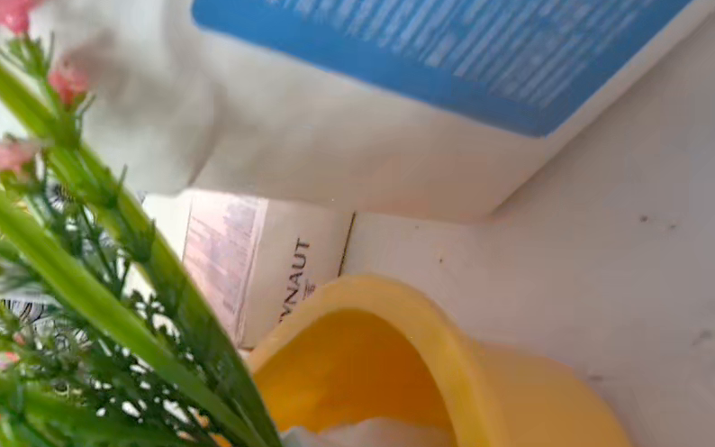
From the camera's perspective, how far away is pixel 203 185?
16.0 centimetres

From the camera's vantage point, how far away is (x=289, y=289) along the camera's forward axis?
275 mm

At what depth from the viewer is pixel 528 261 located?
18.8cm

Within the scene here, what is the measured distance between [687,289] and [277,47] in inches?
4.12

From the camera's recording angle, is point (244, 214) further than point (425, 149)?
Yes

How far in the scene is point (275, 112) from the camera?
14.2cm

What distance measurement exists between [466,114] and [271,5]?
0.059 m

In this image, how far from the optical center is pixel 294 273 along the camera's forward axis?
0.275m

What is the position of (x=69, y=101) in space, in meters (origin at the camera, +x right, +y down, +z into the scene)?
(-0.050, -0.019, 0.106)

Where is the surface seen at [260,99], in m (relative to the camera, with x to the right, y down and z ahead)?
(-0.022, -0.023, 0.138)

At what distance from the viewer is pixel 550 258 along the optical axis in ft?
0.594

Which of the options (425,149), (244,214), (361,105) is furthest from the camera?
(244,214)

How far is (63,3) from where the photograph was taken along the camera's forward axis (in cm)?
10.6

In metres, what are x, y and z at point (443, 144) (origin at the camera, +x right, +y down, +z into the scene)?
(0.021, -0.017, 0.167)

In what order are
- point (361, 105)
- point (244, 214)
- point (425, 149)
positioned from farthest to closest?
point (244, 214) → point (425, 149) → point (361, 105)

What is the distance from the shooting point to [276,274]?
272mm

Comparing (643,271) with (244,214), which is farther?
(244,214)

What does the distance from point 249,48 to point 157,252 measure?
4.1cm

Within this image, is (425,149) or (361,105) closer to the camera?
(361,105)

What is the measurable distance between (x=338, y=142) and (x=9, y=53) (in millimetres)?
74

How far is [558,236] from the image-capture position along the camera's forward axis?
18.0 cm

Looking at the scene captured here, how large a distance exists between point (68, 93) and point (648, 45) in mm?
124

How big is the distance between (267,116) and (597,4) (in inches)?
2.74
